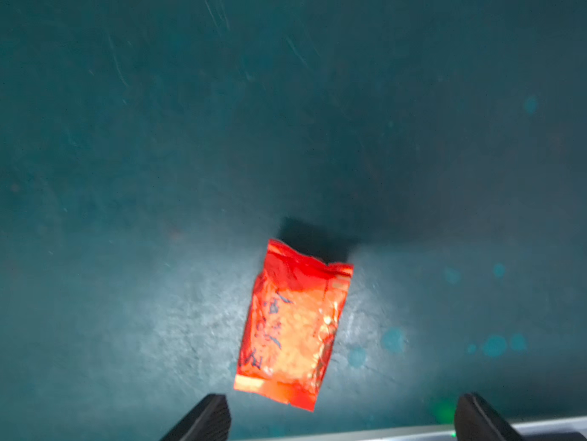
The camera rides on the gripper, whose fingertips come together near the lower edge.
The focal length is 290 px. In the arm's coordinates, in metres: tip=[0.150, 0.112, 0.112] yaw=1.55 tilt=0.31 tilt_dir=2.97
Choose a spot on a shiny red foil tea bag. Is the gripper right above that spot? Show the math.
Shiny red foil tea bag: at (300, 287)
Where the gripper would land: (327, 317)
Offset right in the image ≈ -0.016 m
Offset up in the image ≈ 0.018 m
Image right, in the arm's axes = (cos(yaw), sin(yaw)) = (cos(1.55), sin(1.55)) = (0.021, 1.000)
Image up, in the arm's axes = (-sin(yaw), cos(yaw)) = (-1.000, 0.021)
Move = offset right × image right + offset up × image up = -0.016 × (0.021, 1.000) + 0.018 × (-1.000, 0.021) = (-0.018, -0.016) m
New position = tip + move = (0.150, 0.112) + (-0.018, -0.016) = (0.132, 0.096) m
Distance to move = √((-0.018)² + (-0.016)²) = 0.024 m
Lined up (within 0.02 m)? 0.024 ≥ 0.02, so no
